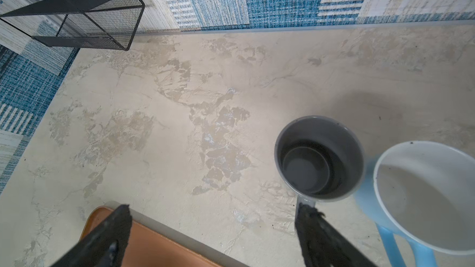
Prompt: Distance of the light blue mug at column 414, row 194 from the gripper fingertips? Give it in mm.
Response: approx 282 millimetres

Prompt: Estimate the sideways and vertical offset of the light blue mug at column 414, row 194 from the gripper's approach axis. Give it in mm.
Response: You'd move 249 millimetres to the right and 95 millimetres down.

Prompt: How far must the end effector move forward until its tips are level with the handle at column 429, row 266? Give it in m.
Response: The handle at column 429, row 266 is 0.015 metres ahead.

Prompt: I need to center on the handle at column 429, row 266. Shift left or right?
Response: right

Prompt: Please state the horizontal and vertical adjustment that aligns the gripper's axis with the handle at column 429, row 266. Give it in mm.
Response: The in-plane displacement from the gripper axis to the handle at column 429, row 266 amounts to 173 millimetres to the right and 79 millimetres down.

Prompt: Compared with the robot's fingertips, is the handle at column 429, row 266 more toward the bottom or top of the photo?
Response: The handle at column 429, row 266 is closer to the bottom edge than the robot's fingertips.

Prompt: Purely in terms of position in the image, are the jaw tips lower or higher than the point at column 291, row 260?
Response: The jaw tips are higher in the image.

